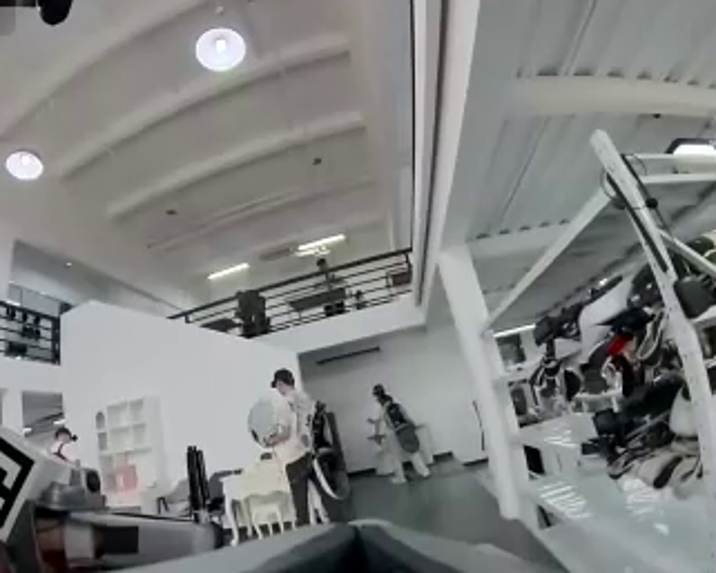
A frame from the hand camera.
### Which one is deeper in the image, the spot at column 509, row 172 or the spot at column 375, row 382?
spot at column 375, row 382

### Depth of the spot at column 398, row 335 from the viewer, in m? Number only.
5.56

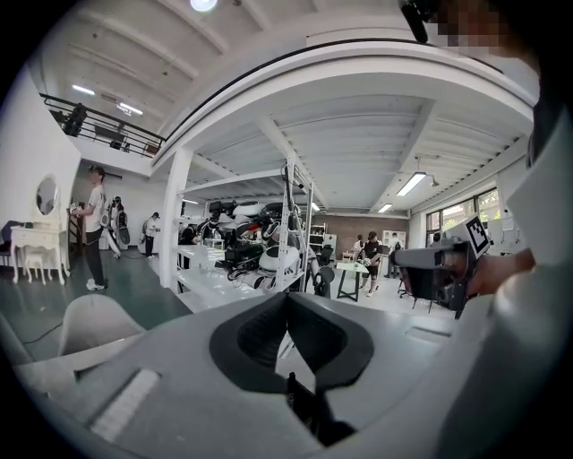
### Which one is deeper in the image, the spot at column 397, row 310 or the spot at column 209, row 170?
spot at column 209, row 170

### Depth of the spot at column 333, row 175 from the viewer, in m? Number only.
3.19

